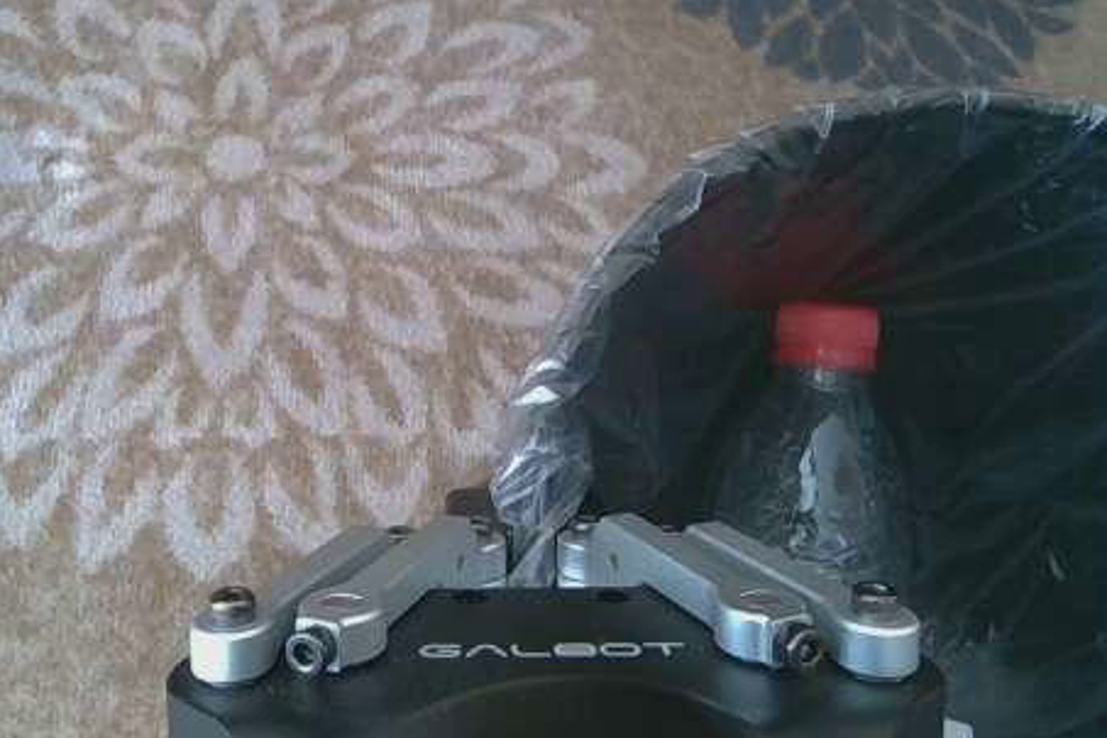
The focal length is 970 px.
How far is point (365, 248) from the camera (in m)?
0.511
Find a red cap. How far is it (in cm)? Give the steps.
Position in the image: (817, 333)
Opposite edges: (775, 331), (877, 340)
Size in the image = sqrt((877 - 775)^2 + (340 - 331)^2) = 102 px
Physical size ≈ 2.6 cm
Depth = focal length * physical size / size in the image = 970 * 2.6 / 102 = 24.7 cm
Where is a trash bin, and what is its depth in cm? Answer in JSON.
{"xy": [1049, 252], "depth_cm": 23.2}
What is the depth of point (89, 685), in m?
0.402
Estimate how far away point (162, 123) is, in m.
0.531
